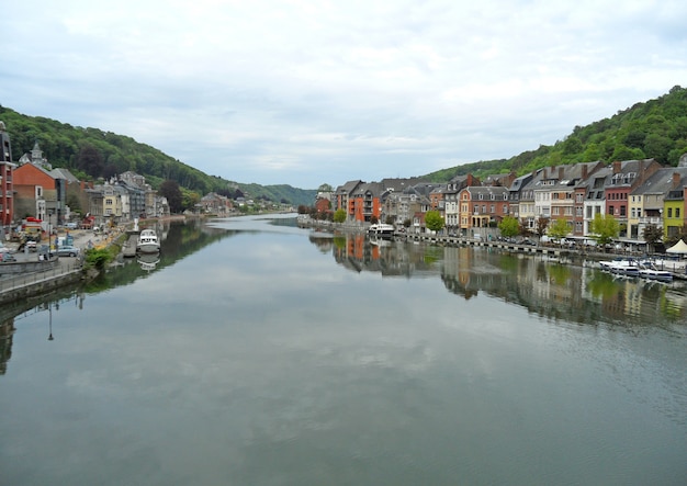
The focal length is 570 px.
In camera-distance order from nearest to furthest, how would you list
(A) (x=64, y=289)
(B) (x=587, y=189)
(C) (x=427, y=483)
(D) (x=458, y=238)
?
(C) (x=427, y=483), (A) (x=64, y=289), (B) (x=587, y=189), (D) (x=458, y=238)

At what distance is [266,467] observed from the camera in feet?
38.5

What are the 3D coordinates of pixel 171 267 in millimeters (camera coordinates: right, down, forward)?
(-12938, 1819, 43125)

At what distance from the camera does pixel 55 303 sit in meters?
27.0

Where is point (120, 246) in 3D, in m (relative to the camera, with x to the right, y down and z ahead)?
(-21.12, 0.31, 54.12)

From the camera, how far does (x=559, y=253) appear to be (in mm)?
50219

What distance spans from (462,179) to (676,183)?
119 ft

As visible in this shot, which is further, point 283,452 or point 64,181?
point 64,181

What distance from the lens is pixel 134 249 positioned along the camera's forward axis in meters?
51.9

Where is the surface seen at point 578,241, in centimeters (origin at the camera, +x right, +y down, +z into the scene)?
(2187, -10, 5319)

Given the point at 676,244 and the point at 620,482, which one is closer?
the point at 620,482

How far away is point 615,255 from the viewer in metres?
44.1

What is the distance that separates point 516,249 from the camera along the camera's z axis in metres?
56.4

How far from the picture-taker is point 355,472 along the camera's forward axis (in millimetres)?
11570

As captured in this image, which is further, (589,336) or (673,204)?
(673,204)

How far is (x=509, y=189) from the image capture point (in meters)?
71.2

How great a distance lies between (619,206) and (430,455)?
4344 centimetres

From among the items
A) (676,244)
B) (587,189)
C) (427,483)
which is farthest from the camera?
(587,189)

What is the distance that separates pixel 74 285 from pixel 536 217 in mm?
47958

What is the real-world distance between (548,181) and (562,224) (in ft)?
32.5

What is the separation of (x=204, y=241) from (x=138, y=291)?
38369 millimetres

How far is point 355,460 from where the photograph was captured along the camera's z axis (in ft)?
39.4

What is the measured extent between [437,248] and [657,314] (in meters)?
35.9
